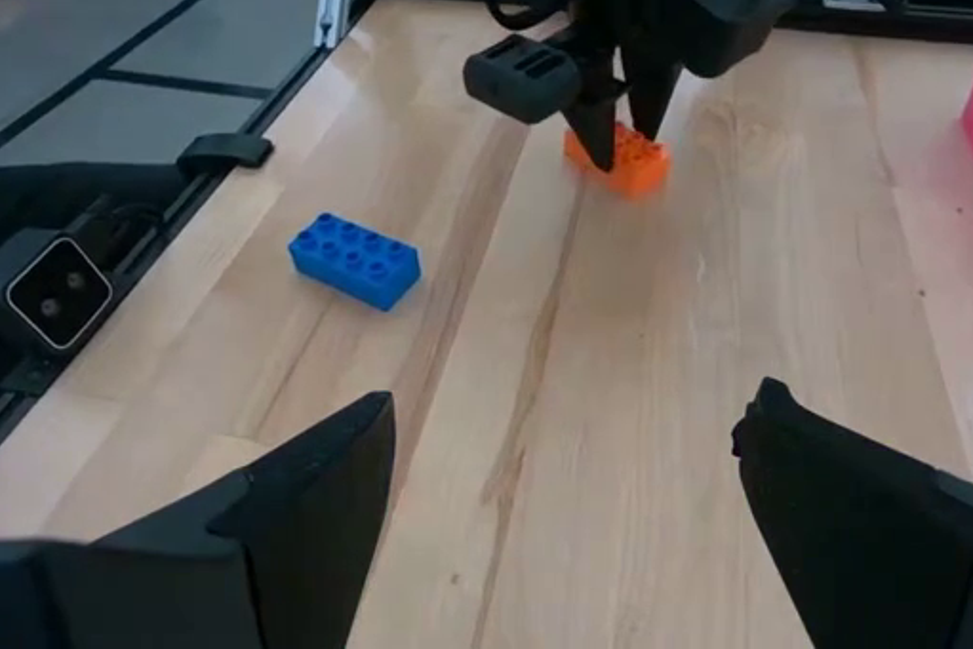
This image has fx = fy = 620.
Estimate the width of the blue brick at pixel x=343, y=255: is it above 1.6 centimetres? Write 1 for yes and 0 for no. Answer: 1
left or right: which way does the orange brick at pixel x=636, y=176 go to reach the blue brick at pixel x=343, y=255? Answer: Left
